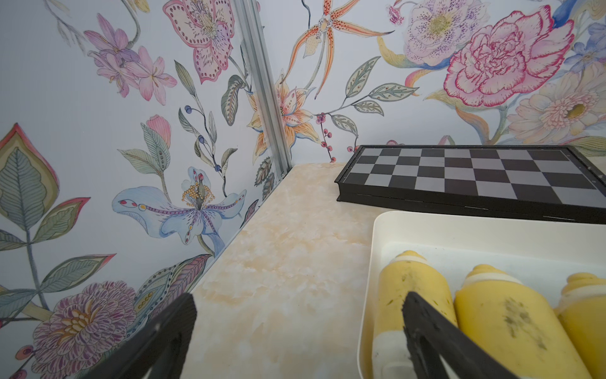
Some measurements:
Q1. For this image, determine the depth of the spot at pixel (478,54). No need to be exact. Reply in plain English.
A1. Roughly 0.36 m.

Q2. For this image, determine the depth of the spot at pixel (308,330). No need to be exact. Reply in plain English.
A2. Roughly 0.21 m.

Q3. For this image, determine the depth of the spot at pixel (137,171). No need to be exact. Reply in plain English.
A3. Roughly 0.27 m.

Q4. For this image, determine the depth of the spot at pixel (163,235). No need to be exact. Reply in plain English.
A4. Roughly 0.31 m.

